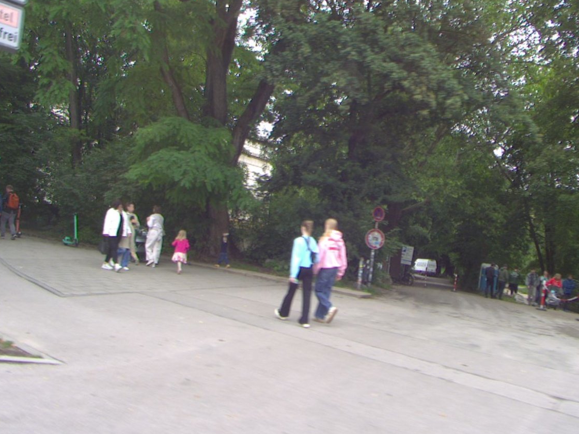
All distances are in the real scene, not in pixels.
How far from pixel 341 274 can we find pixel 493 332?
357 cm

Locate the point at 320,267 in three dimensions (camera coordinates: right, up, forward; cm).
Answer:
(53, -82, 856)

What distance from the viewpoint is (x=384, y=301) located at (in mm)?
12895

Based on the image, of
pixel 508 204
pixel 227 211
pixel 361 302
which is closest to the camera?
pixel 361 302

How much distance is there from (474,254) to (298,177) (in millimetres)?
32348

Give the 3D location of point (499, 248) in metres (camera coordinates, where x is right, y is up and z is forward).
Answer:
(18.44, -2.68, 43.39)

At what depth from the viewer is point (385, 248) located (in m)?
18.7

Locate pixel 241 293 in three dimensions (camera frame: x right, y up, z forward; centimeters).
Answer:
(-103, -164, 1119)

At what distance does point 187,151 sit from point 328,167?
182 inches

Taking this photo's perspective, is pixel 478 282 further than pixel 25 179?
Yes

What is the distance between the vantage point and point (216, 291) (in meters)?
11.2

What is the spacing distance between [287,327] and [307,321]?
39 cm

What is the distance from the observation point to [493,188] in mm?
40198

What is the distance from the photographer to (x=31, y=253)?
1491cm

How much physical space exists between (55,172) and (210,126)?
766cm

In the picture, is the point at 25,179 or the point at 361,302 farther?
the point at 25,179

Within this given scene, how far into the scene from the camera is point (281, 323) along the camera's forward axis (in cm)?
826

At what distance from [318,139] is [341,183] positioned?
2.14m

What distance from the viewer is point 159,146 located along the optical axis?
15.7 metres

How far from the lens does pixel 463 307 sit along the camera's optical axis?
531 inches

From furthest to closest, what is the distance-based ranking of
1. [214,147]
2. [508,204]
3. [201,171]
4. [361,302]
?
[508,204] → [214,147] → [201,171] → [361,302]

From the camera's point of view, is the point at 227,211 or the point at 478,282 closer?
the point at 227,211

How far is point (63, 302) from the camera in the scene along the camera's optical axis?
827 cm
